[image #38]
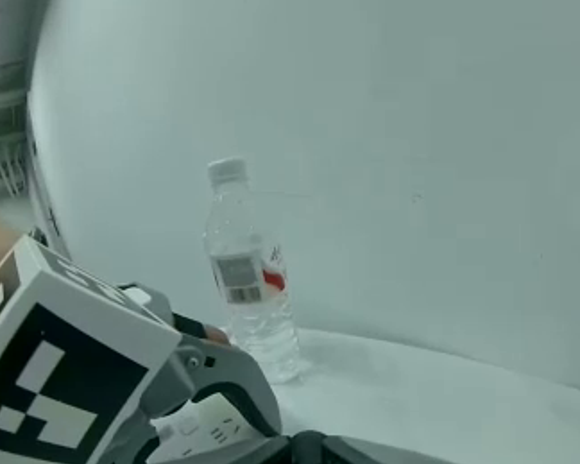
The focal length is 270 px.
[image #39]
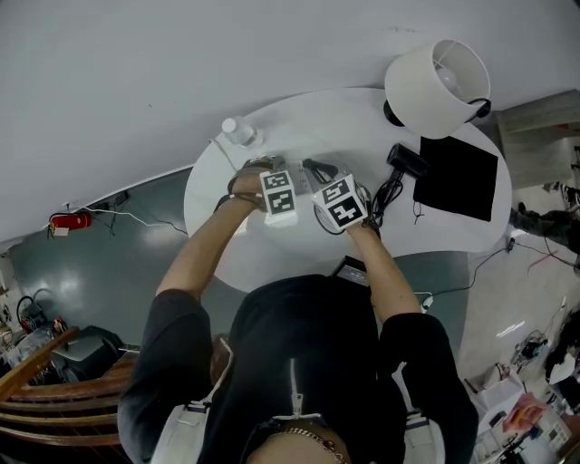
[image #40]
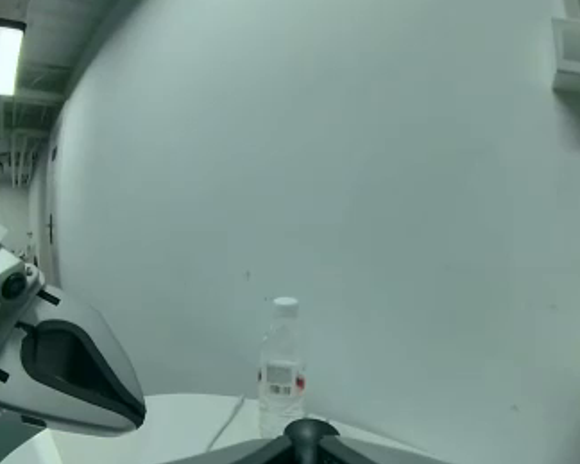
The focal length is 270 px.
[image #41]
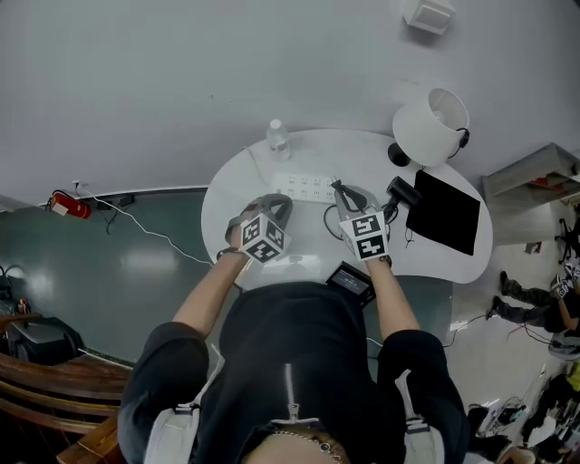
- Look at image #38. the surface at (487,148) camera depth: 0.198m
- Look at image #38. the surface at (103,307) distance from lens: 0.078m
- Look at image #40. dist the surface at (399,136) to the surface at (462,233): 0.157m
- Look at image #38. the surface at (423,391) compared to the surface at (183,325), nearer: The surface at (183,325)
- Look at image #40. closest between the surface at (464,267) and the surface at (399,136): The surface at (464,267)
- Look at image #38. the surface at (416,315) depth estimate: 0.273m
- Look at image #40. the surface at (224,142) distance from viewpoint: 0.590m
